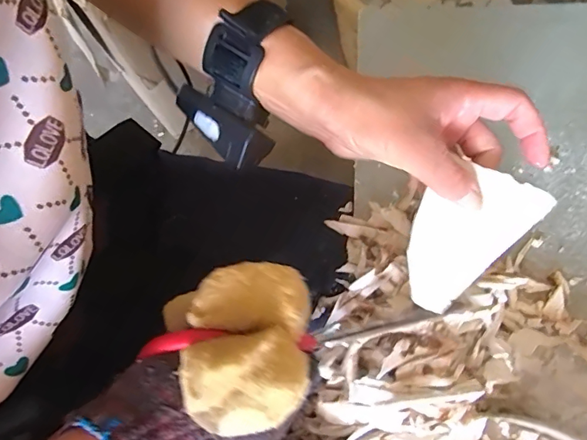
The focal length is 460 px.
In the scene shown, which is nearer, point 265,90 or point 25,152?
point 25,152

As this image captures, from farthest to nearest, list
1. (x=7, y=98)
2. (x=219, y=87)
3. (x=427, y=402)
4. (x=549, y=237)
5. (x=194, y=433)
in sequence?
(x=549, y=237) → (x=219, y=87) → (x=427, y=402) → (x=194, y=433) → (x=7, y=98)

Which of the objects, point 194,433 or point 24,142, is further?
point 194,433

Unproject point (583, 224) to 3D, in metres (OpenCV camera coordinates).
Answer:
(0.227, 0.004, 0.339)

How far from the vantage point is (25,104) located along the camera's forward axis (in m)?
0.18

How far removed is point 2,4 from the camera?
0.16 metres

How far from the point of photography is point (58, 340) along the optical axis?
0.33m

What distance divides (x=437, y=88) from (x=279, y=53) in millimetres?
93

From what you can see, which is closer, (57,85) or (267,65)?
(57,85)

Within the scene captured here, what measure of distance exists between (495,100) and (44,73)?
0.745 ft

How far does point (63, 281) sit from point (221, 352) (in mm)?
88

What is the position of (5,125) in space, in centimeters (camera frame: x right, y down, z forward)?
(-10.4, -3.5, 17.5)

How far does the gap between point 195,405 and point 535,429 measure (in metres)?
0.22

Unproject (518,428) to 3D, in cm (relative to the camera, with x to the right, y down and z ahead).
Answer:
(14.7, 13.7, 28.7)

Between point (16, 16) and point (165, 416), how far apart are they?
0.17m

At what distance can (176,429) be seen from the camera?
219mm

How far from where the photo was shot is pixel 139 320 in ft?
1.14

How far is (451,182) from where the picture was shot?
0.25 meters

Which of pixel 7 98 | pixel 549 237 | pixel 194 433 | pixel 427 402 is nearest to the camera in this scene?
pixel 7 98

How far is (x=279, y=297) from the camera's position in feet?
0.73

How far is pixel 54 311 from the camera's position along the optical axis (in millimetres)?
239

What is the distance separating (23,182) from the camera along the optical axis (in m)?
0.18

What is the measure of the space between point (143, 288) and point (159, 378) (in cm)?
14.1
